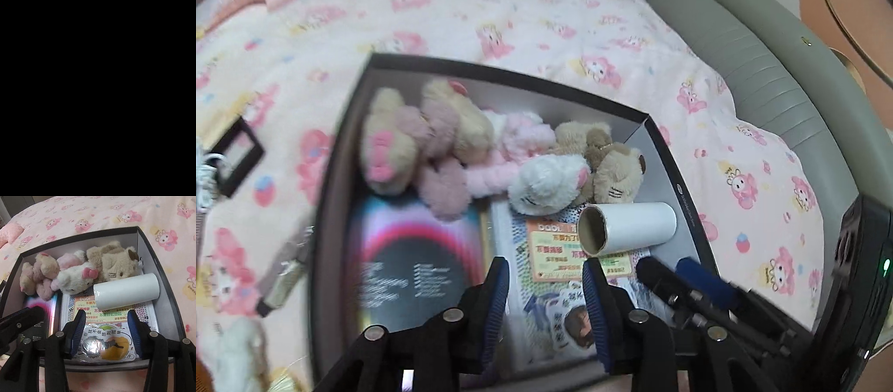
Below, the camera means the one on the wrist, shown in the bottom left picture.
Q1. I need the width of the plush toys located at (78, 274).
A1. I'd put it at 0.048 m.

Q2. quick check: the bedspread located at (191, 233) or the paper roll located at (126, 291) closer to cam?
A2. The paper roll is in front.

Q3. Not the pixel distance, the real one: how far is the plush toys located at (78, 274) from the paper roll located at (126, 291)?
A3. That's roughly 0.082 m.

